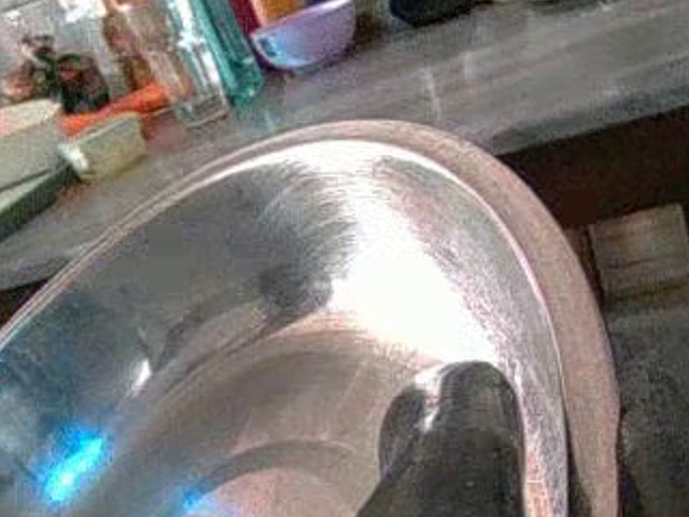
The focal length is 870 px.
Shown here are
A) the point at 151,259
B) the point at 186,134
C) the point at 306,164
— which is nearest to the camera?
the point at 306,164

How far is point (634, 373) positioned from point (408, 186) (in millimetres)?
60

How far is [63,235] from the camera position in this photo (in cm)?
80.7

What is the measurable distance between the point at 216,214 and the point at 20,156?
0.865 metres

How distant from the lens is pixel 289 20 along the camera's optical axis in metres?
1.143

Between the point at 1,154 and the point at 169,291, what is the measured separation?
2.808 ft

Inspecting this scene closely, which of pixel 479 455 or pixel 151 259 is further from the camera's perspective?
pixel 151 259

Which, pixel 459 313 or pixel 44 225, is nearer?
pixel 459 313

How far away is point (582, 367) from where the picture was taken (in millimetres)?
85

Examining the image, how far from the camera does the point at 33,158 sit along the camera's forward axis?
3.229 ft

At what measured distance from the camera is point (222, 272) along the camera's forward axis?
18.5 cm

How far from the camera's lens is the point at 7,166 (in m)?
0.982

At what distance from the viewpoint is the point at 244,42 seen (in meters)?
1.092

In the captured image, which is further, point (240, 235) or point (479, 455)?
point (240, 235)

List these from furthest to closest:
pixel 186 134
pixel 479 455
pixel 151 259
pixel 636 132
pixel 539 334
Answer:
pixel 186 134 > pixel 636 132 > pixel 151 259 > pixel 539 334 > pixel 479 455

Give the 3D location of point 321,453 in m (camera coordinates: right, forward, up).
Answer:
(-0.004, 0.161, -0.036)

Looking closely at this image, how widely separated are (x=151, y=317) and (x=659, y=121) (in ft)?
1.535

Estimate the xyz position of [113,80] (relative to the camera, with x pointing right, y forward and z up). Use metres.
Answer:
(-0.323, 1.326, 0.248)

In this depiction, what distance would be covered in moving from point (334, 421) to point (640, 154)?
19.14 inches

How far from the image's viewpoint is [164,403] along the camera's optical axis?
194 millimetres

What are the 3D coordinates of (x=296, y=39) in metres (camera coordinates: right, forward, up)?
(-0.054, 1.100, 0.261)

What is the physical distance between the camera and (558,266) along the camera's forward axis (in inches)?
3.89

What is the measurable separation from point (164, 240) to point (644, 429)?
12.9 cm
